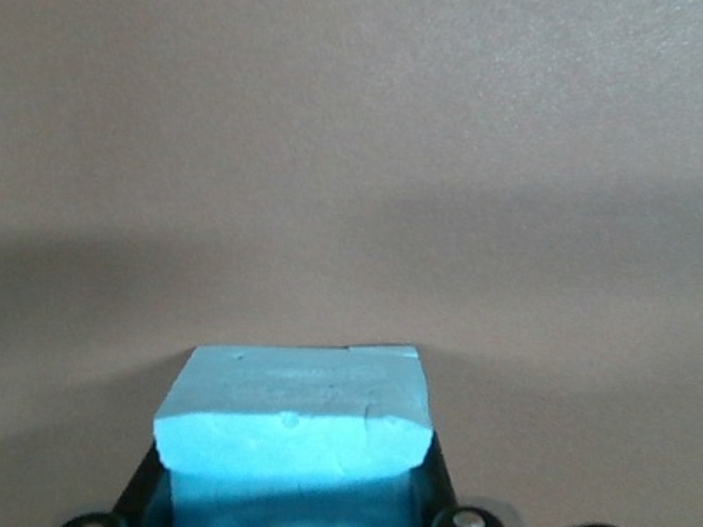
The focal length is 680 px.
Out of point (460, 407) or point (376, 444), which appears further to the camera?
point (460, 407)

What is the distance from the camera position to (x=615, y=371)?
20.4 centimetres

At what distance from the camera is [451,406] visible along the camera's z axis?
20.1 centimetres

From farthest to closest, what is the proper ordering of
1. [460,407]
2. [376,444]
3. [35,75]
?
[460,407] > [35,75] > [376,444]

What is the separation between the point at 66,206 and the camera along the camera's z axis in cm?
18.3

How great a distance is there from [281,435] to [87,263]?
0.087 metres

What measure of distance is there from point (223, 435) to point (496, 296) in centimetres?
9.6

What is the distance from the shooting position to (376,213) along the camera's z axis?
0.626ft

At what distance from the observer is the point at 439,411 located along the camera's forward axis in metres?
0.201

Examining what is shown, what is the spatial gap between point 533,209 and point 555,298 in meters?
0.027

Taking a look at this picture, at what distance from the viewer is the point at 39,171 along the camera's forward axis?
18.1cm

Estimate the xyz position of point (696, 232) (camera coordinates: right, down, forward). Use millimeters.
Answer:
(102, -9, 199)

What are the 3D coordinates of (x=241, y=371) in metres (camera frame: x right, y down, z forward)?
(-0.027, 0.026, 0.165)

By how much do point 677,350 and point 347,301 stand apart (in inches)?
3.97

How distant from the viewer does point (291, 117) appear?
185 millimetres

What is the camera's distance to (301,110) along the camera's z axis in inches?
7.27

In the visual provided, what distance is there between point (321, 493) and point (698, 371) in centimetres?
13.2

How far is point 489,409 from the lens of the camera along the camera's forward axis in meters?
0.203

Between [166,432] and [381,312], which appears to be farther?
[381,312]

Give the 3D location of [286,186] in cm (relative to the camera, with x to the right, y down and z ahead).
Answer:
(-1.8, -2.2, 18.8)

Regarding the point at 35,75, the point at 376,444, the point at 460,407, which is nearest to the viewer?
the point at 376,444

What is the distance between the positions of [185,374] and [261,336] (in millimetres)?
37

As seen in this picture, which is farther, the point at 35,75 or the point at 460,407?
the point at 460,407
